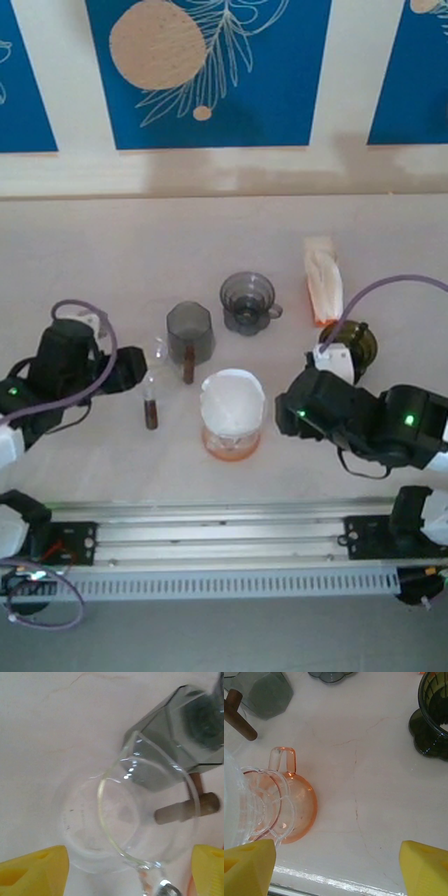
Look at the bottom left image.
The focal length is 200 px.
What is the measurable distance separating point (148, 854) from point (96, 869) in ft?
0.214

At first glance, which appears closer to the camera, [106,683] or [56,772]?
[56,772]

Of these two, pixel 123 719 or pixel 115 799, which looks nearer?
pixel 115 799

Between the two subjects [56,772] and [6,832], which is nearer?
[6,832]

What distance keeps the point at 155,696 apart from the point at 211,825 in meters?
0.209

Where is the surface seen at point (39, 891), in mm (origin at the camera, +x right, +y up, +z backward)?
(-24, -36, -69)

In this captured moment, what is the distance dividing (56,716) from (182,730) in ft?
0.475

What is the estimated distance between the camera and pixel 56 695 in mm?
240

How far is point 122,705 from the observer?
27.0 centimetres

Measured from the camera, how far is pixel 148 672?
301mm

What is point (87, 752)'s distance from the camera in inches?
9.37

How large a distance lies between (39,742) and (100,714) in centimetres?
8.4

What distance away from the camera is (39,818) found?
0.674 ft

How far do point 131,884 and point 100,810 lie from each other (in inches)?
3.52

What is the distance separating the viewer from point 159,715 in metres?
0.179

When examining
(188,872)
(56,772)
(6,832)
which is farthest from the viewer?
(188,872)

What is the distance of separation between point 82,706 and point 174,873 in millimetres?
236

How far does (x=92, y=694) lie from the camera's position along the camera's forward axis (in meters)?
0.257

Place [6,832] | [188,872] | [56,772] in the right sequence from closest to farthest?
[6,832] → [56,772] → [188,872]

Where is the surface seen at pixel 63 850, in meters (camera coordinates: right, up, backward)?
(-0.021, -0.030, -0.090)

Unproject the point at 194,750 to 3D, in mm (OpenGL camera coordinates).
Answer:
(72, 29, -169)

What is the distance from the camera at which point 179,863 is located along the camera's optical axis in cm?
25.0

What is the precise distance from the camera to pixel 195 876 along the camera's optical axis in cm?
8.7
